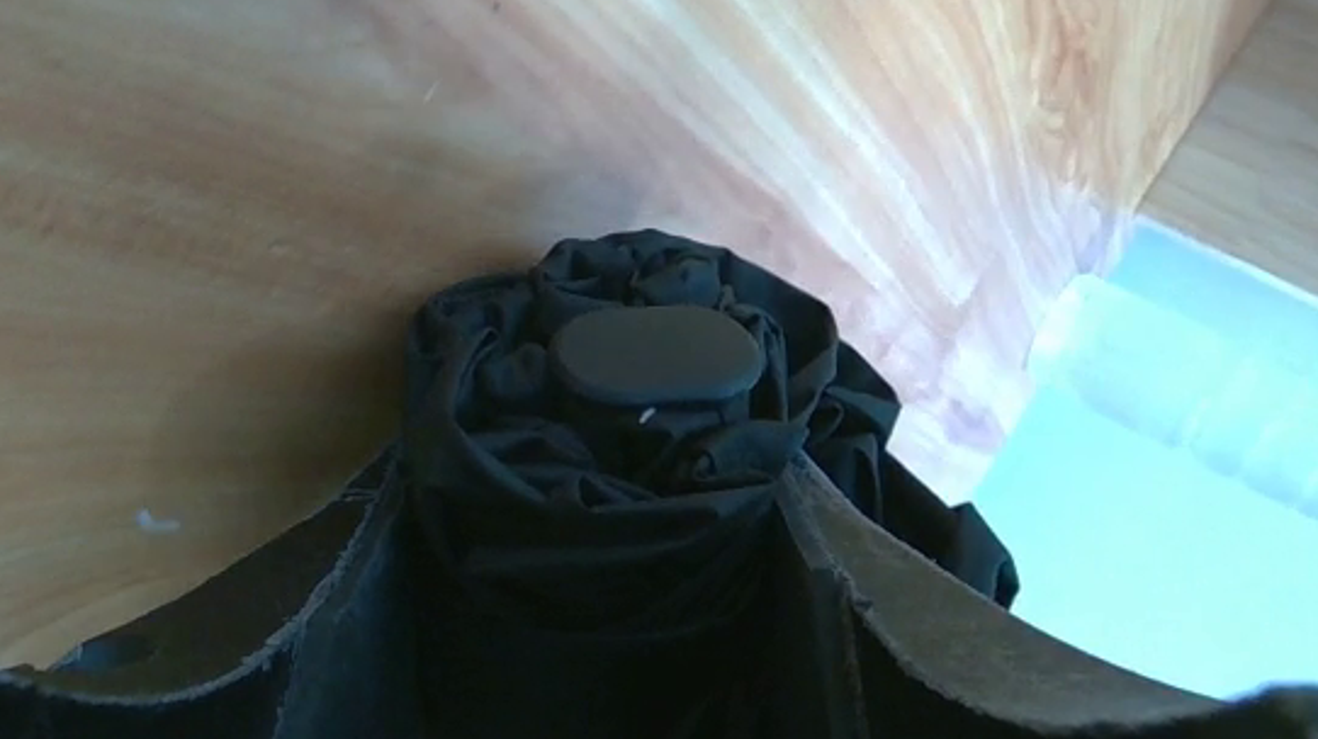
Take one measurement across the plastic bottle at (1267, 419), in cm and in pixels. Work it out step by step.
Actual size ≈ 6.1 cm
Edges: (1237, 479), (1293, 368)
Apparent size = √((1293 - 1237)² + (479 - 368)²) = 124 px
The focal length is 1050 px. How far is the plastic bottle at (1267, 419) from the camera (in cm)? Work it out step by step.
Distance from the camera = focal length · actual size / apparent size = 1050 · 6.1 / 124 = 51.7 cm
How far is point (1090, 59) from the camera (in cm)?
34.9
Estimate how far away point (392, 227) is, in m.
0.124
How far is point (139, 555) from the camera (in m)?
0.119
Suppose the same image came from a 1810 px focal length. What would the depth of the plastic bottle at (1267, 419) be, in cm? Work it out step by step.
Distance from the camera = focal length · actual size / apparent size = 1810 · 6.1 / 124 = 89.0 cm
